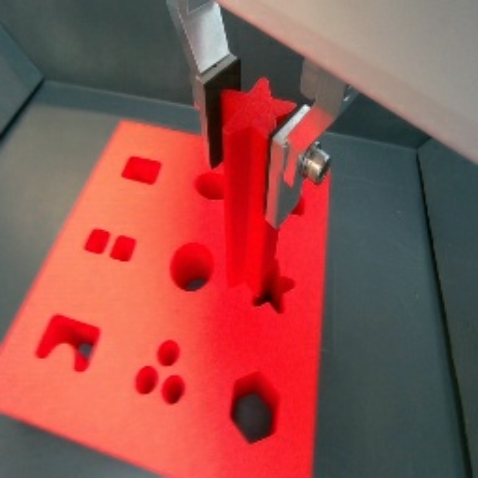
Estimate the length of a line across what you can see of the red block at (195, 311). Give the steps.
True span: about 23.0 cm
Edges: (47, 258), (318, 355)
Apparent span = sqrt((318 - 47)^2 + (355 - 258)^2) = 288 px
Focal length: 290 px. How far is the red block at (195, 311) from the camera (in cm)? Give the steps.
Distance from the camera = focal length * true span / apparent span = 290 * 23.0 / 288 = 23.2 cm
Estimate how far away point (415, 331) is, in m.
0.275
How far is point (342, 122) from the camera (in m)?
0.376
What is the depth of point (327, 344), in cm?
26.9
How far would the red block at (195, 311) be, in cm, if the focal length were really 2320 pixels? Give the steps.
Distance from the camera = focal length * true span / apparent span = 2320 * 23.0 / 288 = 185.3 cm
